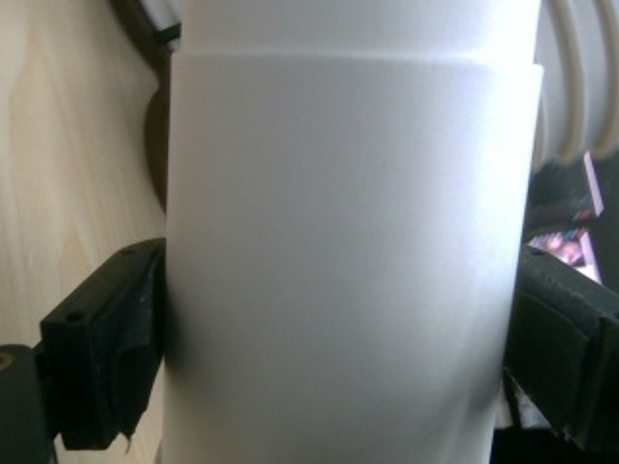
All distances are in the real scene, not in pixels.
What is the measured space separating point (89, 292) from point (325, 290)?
0.04 m

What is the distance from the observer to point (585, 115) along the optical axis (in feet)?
0.55

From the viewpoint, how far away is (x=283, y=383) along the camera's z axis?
66 millimetres

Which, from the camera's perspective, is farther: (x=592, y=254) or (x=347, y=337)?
(x=592, y=254)

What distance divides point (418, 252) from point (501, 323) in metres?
0.03

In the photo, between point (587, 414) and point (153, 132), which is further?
point (153, 132)

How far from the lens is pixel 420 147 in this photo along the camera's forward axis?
0.193ft

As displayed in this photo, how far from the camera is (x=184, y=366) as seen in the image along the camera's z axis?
0.251 feet

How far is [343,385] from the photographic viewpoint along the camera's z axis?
0.07 m

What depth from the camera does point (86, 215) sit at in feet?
0.54

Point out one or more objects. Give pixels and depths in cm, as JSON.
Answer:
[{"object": "cup", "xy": [343, 261], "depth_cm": 6.1}]

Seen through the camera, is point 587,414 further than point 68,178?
No

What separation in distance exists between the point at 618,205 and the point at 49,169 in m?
2.14

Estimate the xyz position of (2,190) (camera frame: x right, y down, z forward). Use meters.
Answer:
(-0.103, -0.014, 0.135)

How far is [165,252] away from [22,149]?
0.317 ft

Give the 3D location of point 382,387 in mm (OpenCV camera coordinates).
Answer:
(11, 24, 65)

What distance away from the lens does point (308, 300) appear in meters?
0.06

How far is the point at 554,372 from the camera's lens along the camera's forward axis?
0.07m
